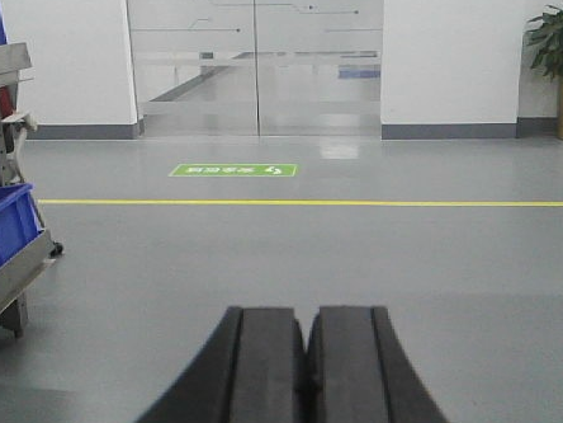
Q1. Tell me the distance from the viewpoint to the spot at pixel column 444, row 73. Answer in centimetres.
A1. About 422.6 cm

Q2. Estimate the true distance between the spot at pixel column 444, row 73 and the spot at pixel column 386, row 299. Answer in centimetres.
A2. About 255.1 cm

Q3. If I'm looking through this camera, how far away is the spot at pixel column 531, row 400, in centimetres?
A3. About 160.2 cm

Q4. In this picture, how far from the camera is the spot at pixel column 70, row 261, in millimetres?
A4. About 2515 mm

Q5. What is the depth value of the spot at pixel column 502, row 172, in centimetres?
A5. About 349.8 cm

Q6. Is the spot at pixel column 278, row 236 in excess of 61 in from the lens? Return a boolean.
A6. True

